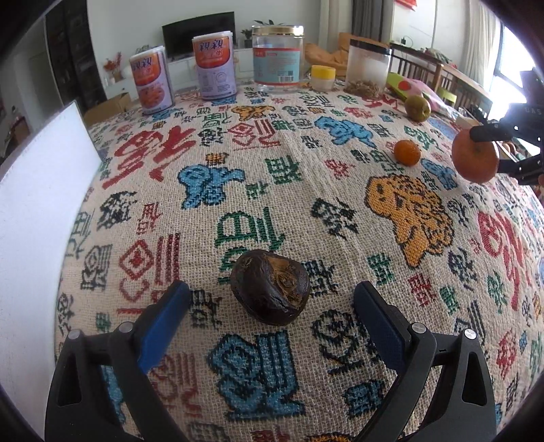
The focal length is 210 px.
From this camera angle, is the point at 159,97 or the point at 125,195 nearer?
the point at 125,195

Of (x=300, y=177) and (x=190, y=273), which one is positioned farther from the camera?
(x=300, y=177)

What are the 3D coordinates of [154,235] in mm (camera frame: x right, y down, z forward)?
(-83, 7, 137)

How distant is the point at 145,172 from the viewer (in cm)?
18.3

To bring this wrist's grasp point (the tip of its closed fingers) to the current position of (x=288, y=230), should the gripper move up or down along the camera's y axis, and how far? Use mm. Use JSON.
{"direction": "up", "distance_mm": 32}

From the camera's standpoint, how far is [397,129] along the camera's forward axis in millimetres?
241

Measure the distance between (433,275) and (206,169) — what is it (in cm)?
20.4

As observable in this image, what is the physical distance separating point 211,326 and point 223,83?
333 mm

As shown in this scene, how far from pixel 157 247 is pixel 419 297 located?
17.9 cm

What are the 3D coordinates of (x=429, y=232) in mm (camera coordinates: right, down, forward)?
(129, 6, 133)

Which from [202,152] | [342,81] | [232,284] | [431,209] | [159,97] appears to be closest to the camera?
[232,284]

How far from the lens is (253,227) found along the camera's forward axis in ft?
0.460

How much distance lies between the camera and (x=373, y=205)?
5.94 inches

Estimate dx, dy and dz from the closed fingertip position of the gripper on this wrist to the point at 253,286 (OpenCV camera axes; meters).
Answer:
(-0.007, -0.009, -0.044)

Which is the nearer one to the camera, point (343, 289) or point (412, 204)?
point (343, 289)

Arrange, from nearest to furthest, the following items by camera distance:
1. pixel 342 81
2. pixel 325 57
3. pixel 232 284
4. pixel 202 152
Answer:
pixel 232 284 < pixel 202 152 < pixel 342 81 < pixel 325 57

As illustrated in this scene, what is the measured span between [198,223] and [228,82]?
0.877 feet

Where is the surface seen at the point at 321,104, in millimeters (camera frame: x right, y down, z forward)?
(79, -184, 275)

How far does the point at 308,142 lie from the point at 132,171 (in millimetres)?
192

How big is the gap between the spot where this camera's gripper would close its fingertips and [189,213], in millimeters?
76

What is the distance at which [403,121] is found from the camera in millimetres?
263

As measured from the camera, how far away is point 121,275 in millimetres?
117

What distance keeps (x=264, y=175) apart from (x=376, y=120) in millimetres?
212

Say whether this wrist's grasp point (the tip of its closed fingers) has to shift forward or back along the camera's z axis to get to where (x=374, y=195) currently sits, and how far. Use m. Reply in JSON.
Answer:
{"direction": "forward", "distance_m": 0.027}

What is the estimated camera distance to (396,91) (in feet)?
1.070

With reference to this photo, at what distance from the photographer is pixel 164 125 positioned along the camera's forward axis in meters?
0.247

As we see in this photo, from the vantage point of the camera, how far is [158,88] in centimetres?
25.8
